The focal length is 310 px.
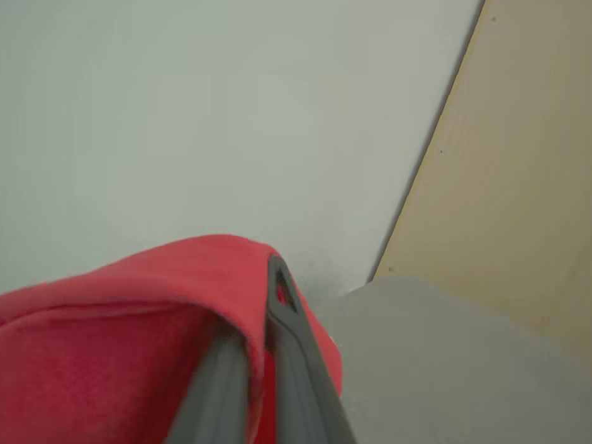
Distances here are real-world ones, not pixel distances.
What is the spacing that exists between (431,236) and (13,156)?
3.291 feet

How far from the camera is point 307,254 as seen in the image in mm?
745

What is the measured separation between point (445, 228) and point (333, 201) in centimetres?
43.5

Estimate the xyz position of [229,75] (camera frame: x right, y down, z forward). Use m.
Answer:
(-0.096, -0.210, 0.446)

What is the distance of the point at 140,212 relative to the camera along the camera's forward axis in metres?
0.424

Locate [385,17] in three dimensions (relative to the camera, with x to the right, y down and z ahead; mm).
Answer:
(169, -388, 614)

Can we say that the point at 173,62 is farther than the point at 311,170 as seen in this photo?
No

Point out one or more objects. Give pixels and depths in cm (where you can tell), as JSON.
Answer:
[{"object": "beige panel", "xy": [557, 151], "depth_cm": 81.8}, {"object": "clothing", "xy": [85, 346]}]

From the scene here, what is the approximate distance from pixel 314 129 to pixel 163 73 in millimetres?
299

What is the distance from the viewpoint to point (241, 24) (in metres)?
0.430

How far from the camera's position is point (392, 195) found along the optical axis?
3.009 ft

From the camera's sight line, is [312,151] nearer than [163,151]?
No

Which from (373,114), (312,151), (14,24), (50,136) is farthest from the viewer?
(373,114)

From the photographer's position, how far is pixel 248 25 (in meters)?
0.437

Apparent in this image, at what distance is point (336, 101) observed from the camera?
0.616 m

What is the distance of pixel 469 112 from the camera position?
2.988 feet

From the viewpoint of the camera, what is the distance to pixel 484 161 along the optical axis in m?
0.894

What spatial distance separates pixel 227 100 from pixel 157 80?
10.6cm
